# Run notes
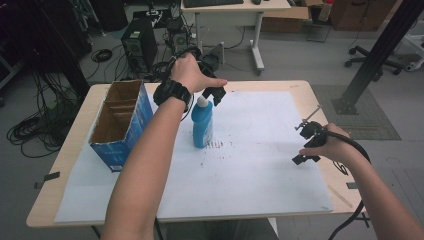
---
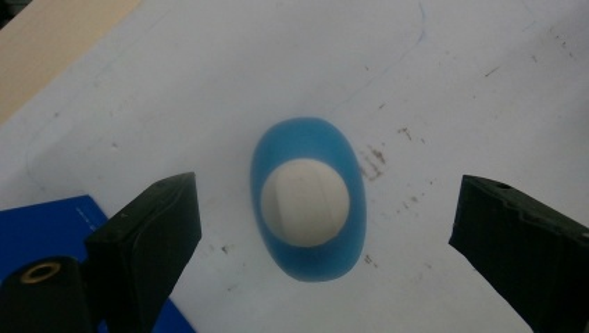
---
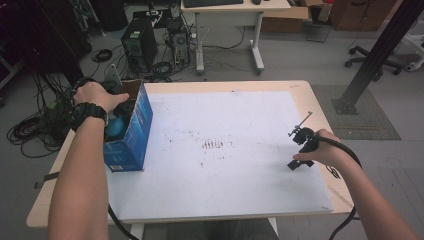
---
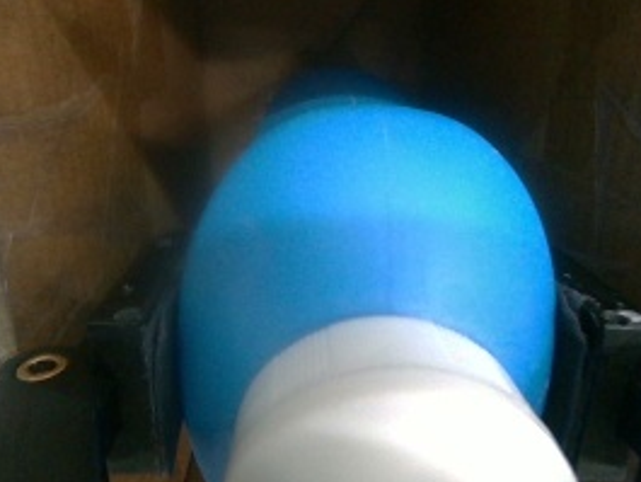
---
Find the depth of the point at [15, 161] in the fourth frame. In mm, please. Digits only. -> 69
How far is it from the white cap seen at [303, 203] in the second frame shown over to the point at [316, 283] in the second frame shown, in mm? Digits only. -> 219
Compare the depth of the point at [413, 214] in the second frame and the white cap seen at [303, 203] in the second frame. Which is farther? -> point at [413, 214] in the second frame
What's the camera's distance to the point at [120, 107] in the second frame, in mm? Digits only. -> 303
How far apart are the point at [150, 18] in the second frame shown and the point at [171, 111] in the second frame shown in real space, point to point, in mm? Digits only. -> 94
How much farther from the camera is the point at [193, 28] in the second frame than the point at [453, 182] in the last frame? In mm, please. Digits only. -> 222
